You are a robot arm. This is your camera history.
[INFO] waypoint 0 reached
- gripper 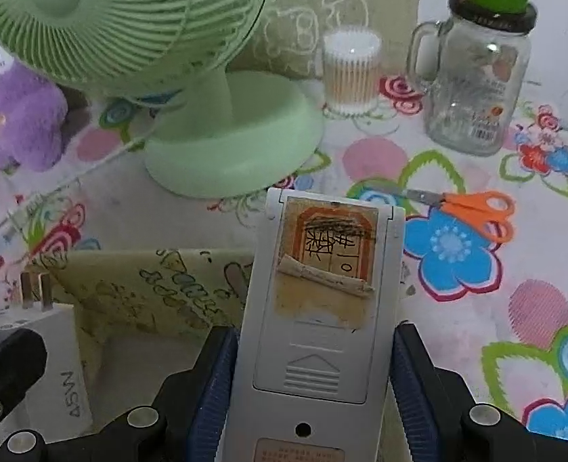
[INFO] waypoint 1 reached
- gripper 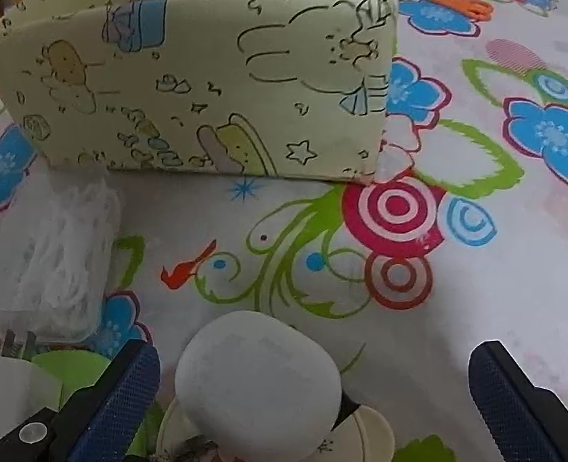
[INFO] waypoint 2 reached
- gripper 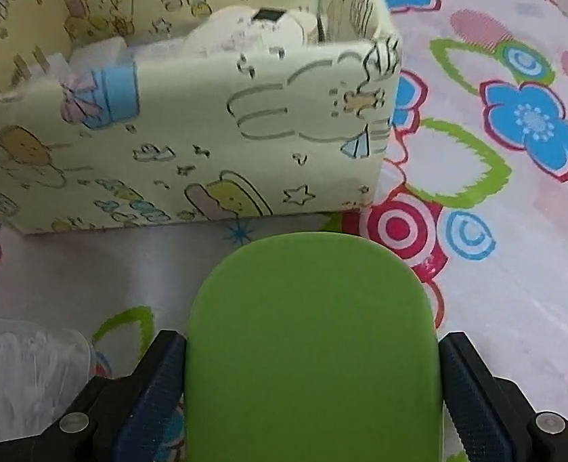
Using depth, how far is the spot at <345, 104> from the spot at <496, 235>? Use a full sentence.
The spot at <345, 104> and the spot at <496, 235> are 4.4 inches apart.
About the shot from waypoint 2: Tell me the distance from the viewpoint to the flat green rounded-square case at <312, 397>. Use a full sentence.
The flat green rounded-square case at <312, 397> sits 4.2 inches from the camera.
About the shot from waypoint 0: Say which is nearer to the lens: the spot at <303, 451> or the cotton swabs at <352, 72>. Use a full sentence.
Looking at the spot at <303, 451> and the cotton swabs at <352, 72>, the camera sits closer to the spot at <303, 451>.
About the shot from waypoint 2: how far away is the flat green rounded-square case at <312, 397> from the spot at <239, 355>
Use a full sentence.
The vector from the spot at <239, 355> to the flat green rounded-square case at <312, 397> has a length of 0.9 inches.
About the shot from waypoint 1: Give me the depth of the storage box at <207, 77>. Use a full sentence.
The camera sees the storage box at <207, 77> at a depth of 6.3 inches.
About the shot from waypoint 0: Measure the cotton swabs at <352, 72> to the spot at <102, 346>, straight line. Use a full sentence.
Between the cotton swabs at <352, 72> and the spot at <102, 346>, the distance is 12.1 inches.
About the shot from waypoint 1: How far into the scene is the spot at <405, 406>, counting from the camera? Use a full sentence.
The range from the camera to the spot at <405, 406> is 5.5 inches.
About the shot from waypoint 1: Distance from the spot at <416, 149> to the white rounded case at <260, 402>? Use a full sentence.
Measured in 3D, the distance from the white rounded case at <260, 402> to the spot at <416, 149> is 6.2 inches.
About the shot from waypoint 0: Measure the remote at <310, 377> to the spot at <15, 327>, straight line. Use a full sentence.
The segment joining the remote at <310, 377> and the spot at <15, 327> has a length of 4.1 inches.
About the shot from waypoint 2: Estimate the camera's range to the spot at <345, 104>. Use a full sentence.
The camera's distance to the spot at <345, 104> comes out to 5.2 inches.
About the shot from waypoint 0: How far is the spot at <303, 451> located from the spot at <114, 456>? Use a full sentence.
Measured point to point, the spot at <303, 451> and the spot at <114, 456> are 2.1 inches apart.
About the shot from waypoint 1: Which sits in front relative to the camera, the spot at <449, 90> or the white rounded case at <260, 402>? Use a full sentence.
Between the spot at <449, 90> and the white rounded case at <260, 402>, the lens is nearest to the white rounded case at <260, 402>.
